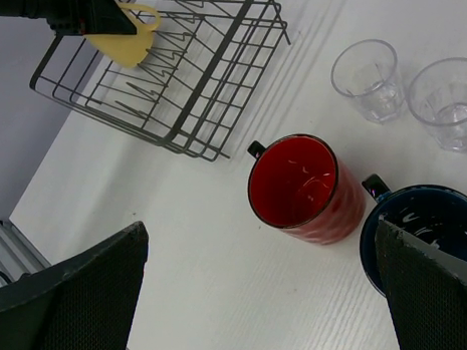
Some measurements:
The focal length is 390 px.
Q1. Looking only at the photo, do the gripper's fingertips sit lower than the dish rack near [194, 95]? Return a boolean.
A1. true

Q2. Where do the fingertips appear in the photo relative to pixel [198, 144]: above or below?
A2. below

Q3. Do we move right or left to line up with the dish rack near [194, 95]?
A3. left

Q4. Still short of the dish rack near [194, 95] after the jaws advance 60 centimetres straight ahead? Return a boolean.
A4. false

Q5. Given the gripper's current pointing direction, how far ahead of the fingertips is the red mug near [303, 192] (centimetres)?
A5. 17.7 centimetres

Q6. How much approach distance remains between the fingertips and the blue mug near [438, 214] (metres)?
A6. 0.090 metres

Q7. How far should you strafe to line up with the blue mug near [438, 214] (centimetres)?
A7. 13.4 centimetres to the right

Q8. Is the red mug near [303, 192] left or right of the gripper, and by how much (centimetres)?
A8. 4.4 centimetres to the right

